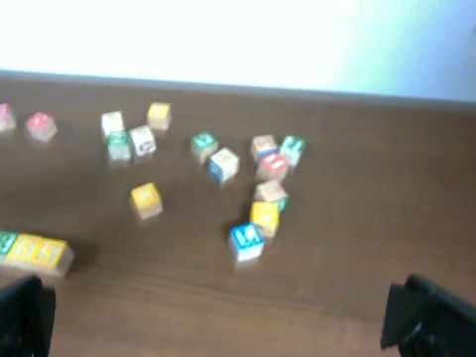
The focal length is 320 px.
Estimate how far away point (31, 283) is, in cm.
8.4
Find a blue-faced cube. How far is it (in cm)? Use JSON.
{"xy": [247, 242], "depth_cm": 37.2}
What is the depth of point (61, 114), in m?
0.58
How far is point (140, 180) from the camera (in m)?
0.47
